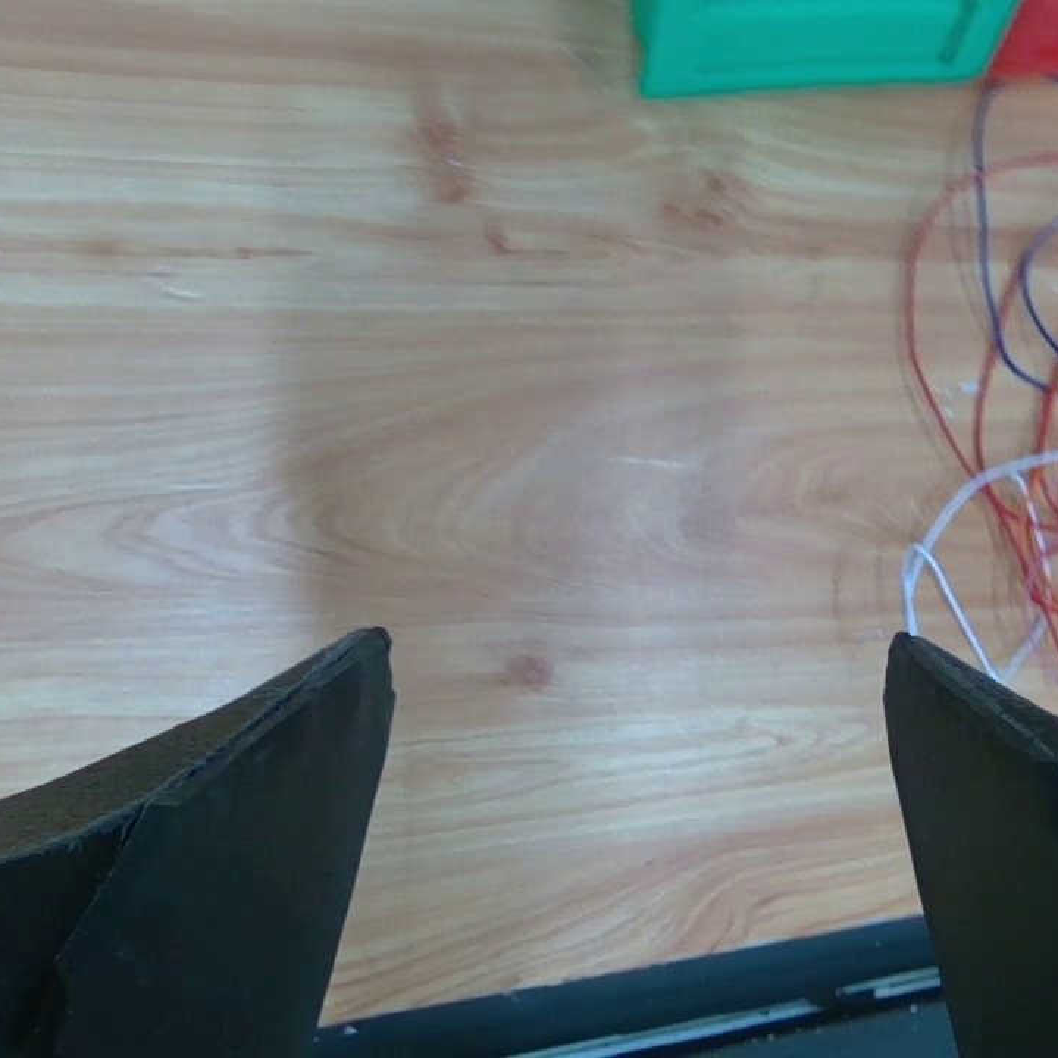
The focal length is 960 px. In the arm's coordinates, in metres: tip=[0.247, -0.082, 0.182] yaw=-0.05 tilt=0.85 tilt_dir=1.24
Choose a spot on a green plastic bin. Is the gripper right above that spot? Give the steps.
Green plastic bin: pixel (723, 46)
Spot straight below the gripper: (480, 557)
Gap right in the image ≈ 0.065 m
Gap up in the image ≈ 0.155 m
Image right, in the arm's axes = (cos(yaw), sin(yaw)) = (cos(-0.05), sin(-0.05)) = (0.999, -0.050)
Image up, in the arm's axes = (-sin(yaw), cos(yaw)) = (0.050, 0.999)
Move = gap right × image right + gap up × image up = 0.065 × (0.999, -0.050) + 0.155 × (0.050, 0.999) = (0.073, 0.152) m
Goal = tip + move = (0.247, -0.082) + (0.073, 0.152) = (0.320, 0.070) m
Length of the move = √(0.073² + 0.152²) = 0.169 m
Lined up (within 0.02 m)? 0.169 ≥ 0.02, so no
